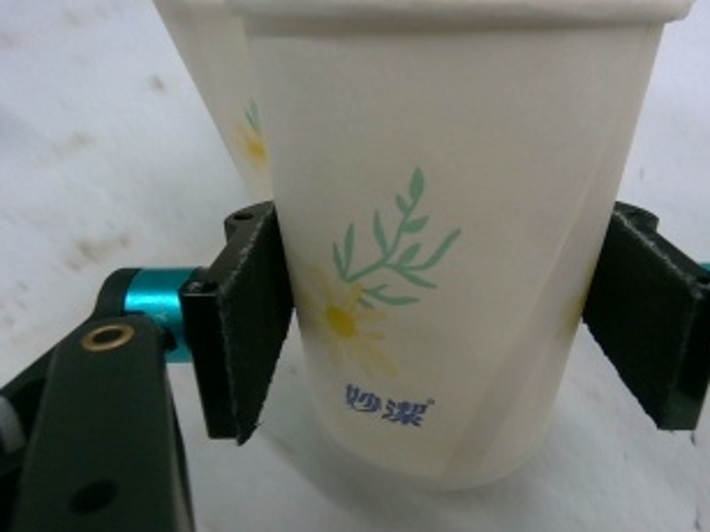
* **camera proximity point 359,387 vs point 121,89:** point 359,387
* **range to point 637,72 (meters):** 0.062
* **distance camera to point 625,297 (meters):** 0.083
